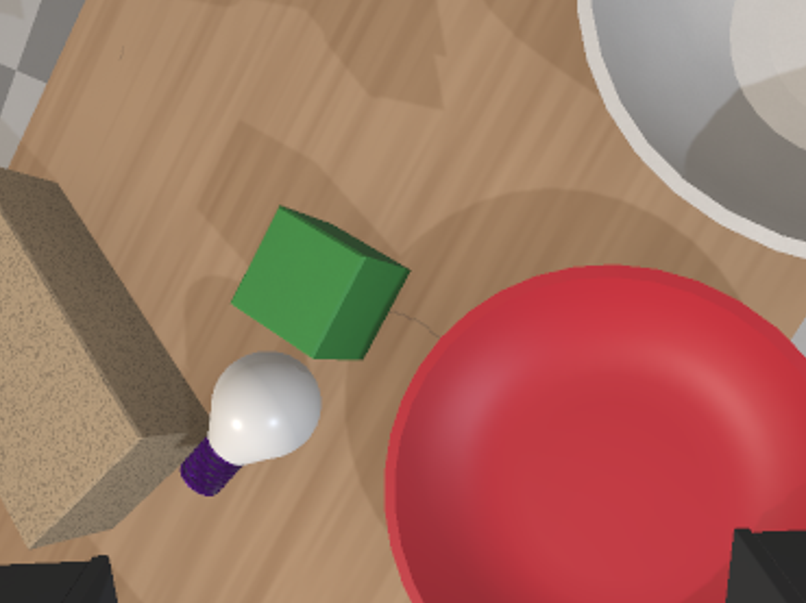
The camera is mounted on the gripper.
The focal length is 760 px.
Check: the bulb lies to the left of the end effector?

yes

Where's the block seen at 319,286 relative to you, gripper frame, all three ways? I need it in cm. Use a full sentence.

I can touch the block seen at 319,286 with my fingertips by moving 2.5 cm left, 0.9 cm up and 10.7 cm forward.

Starting from the current fingertip position, how should the arm move in the gripper frame to reach point 238,1? I need it in cm. Use a full sentence.

Expressed in the hand's own frame, the displacement to point 238,1 is 5.6 cm left, 8.2 cm up and 18.7 cm forward.

Is point 604,90 located at the right of the gripper, in this picture?

yes

does the gripper need to shift left to line up with the bowl seen at 608,497

no

Give me the fingertip distance to the box seen at 42,355. I need it in cm. Use a full sentence.

The distance from the fingertips to the box seen at 42,355 is 17.1 cm.

